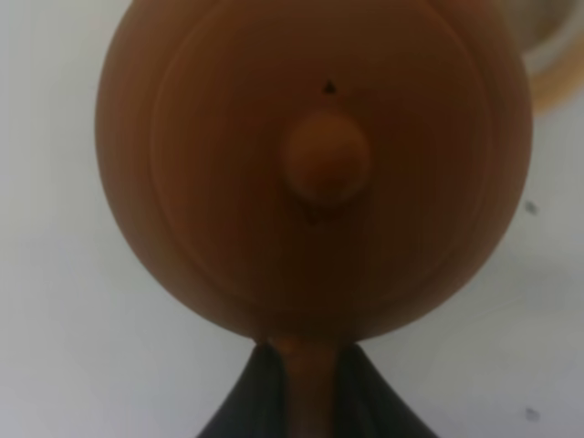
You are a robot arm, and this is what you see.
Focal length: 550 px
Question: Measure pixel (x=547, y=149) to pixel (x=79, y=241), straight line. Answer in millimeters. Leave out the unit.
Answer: 201

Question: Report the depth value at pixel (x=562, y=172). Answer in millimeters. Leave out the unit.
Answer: 185

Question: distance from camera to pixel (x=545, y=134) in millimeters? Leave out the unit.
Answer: 184

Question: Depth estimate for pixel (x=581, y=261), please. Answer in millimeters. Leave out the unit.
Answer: 189

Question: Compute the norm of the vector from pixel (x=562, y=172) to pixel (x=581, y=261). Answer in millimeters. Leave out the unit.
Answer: 31

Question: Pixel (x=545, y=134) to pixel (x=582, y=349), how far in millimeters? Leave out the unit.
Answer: 76

